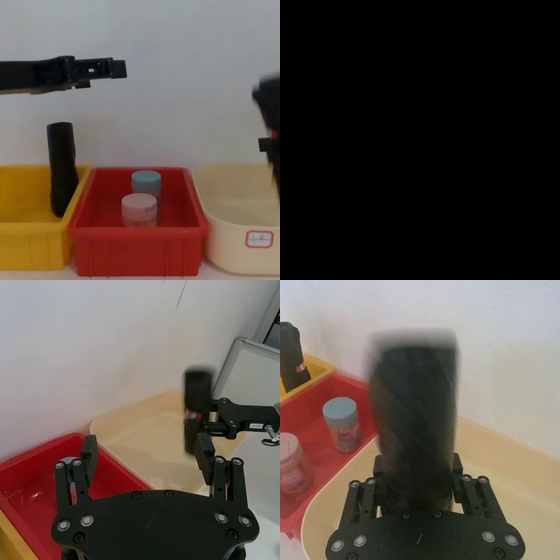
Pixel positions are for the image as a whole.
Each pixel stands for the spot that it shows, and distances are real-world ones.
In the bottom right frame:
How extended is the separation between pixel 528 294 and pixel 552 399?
0.12 metres

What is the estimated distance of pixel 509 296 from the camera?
0.23m

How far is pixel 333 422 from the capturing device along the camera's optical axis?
12.58 inches

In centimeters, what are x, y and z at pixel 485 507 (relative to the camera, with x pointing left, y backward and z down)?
(-3.9, -14.0, 5.3)

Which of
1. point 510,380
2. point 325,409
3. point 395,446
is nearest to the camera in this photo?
point 395,446

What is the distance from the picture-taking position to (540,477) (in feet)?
1.06

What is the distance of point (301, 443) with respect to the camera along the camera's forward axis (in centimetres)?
37.9

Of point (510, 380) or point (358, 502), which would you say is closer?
point (358, 502)

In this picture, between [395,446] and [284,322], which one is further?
[284,322]

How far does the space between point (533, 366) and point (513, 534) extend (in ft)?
0.67

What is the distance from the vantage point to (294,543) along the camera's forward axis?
0.883 ft

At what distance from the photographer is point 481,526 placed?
0.366 feet

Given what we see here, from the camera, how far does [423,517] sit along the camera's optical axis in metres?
0.12

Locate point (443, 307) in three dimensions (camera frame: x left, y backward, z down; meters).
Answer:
(-0.028, -0.277, -0.136)

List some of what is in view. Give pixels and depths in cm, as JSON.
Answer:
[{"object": "garbage bag", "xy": [416, 426], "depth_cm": 11.5}]

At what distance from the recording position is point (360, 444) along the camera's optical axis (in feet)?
1.25

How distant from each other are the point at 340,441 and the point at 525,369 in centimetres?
27.1

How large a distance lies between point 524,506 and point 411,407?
280 millimetres
